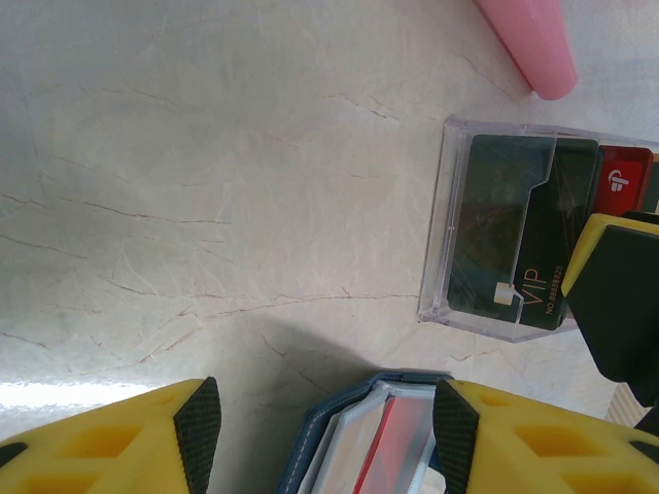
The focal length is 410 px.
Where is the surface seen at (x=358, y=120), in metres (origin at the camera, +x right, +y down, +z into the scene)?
(0.014, -0.052, 0.163)

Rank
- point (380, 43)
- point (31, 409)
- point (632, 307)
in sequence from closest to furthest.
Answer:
1. point (31, 409)
2. point (632, 307)
3. point (380, 43)

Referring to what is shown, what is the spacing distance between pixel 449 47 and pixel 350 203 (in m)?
0.089

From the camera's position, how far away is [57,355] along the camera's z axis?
0.377 ft

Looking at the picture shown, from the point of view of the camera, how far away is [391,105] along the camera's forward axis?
0.172 m

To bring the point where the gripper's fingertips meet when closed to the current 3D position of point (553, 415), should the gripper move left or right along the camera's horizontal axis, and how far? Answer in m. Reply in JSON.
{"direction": "right", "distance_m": 0.040}

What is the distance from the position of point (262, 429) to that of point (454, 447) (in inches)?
4.36

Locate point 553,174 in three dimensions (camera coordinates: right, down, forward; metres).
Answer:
(0.100, -0.032, 0.175)

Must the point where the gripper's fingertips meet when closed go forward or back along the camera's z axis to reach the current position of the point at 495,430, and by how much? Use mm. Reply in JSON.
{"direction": "back", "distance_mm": 28}

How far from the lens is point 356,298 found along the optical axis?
187mm

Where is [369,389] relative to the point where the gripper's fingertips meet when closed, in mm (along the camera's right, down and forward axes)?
(21, 32, 100)

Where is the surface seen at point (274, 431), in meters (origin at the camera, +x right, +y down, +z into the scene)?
(-0.021, 0.080, 0.175)

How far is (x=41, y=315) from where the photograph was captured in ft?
0.362

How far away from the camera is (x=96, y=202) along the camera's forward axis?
11.2cm

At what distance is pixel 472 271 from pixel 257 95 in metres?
0.133

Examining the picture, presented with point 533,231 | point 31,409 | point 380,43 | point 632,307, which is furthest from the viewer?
point 533,231

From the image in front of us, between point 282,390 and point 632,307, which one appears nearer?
point 632,307

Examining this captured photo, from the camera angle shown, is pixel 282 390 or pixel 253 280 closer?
pixel 253 280

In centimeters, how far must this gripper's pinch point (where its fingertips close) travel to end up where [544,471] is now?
4.8

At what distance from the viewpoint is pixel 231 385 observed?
15.5cm

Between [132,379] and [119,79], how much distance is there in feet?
0.299

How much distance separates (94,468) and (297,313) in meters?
0.113

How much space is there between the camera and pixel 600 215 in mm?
165

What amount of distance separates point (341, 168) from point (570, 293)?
106 mm

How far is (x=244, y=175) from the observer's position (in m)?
0.138

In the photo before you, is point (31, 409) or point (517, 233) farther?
point (517, 233)

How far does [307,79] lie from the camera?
144 millimetres
